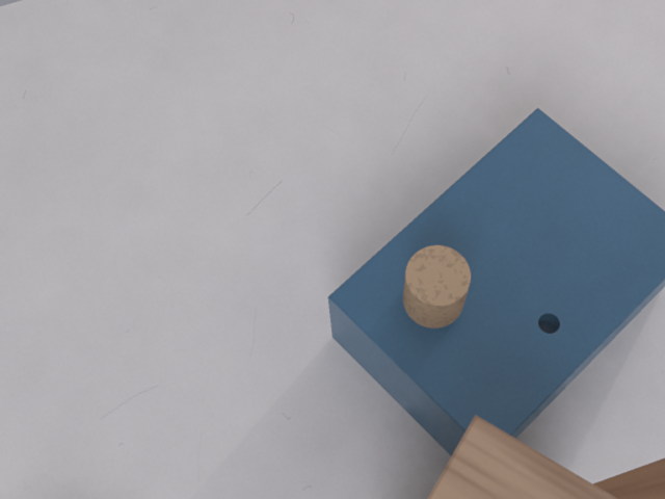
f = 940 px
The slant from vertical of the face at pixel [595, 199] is 90°.
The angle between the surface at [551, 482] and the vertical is 90°.
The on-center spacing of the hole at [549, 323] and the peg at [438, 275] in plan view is 0.040 metres.
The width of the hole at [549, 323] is 0.007 metres.
